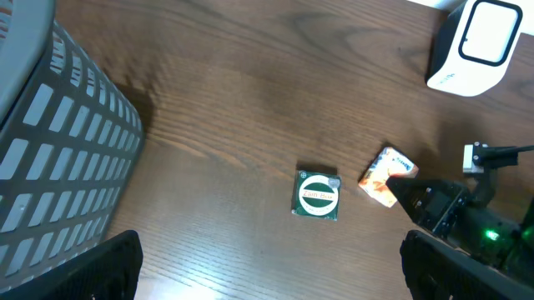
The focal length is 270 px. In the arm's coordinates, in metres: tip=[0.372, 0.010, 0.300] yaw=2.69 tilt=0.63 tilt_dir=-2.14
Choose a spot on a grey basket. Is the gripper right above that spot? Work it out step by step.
Grey basket: pixel (73, 137)
Where the gripper would land: (249, 208)
Error right in the image ~ -0.144 m
Error up in the image ~ 0.061 m
Image right, in the arm's axes = (cos(yaw), sin(yaw)) = (cos(2.69), sin(2.69)) = (-0.900, 0.436)
Image up, in the arm's axes = (-sin(yaw), cos(yaw)) = (-0.436, -0.900)
Move = error right * image right + error up * image up = -0.144 * (-0.900, 0.436) + 0.061 * (-0.436, -0.900) = (0.103, -0.118) m
New position = tip + move = (0.372, 0.010) + (0.103, -0.118) = (0.475, -0.108) m
Length of the move = sqrt(0.103**2 + (-0.118)**2) = 0.157 m
Lined up (within 0.02 m)? 0.157 >= 0.02, so no
